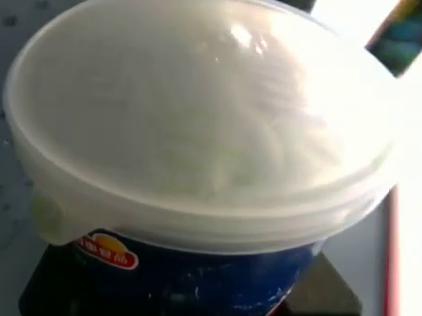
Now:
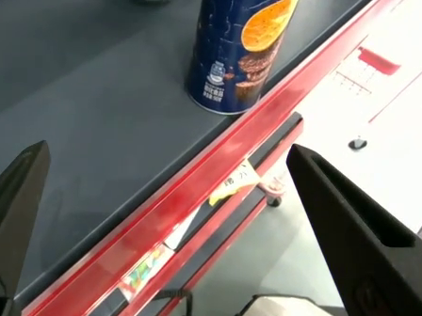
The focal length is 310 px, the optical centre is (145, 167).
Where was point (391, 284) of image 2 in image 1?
on the gripper
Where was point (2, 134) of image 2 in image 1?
out of view
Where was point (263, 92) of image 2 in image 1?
out of view
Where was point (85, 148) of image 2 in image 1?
out of view
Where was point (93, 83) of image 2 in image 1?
out of view
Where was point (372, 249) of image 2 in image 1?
on the gripper
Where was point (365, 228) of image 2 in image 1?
on the gripper
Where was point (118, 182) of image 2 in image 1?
out of view
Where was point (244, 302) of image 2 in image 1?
out of view
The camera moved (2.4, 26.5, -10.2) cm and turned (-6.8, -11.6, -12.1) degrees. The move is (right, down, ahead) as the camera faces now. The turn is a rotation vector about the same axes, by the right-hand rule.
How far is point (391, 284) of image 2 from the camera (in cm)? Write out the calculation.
In image 1: it moves with the camera, so can't triangulate
Estimated depth ≈ 7.5 cm
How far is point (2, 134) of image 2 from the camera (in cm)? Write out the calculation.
In image 1: out of view, so can't triangulate
Estimated depth ≈ 25.1 cm
